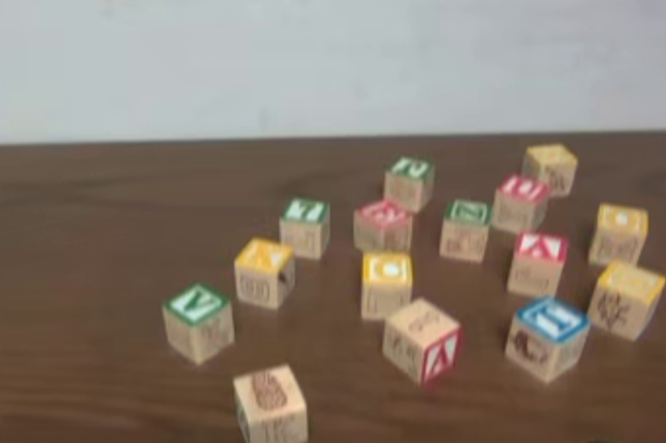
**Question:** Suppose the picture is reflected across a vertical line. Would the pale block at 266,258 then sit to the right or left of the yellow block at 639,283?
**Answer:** Right

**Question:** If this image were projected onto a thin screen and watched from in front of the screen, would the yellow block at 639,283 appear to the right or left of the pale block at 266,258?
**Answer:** Right

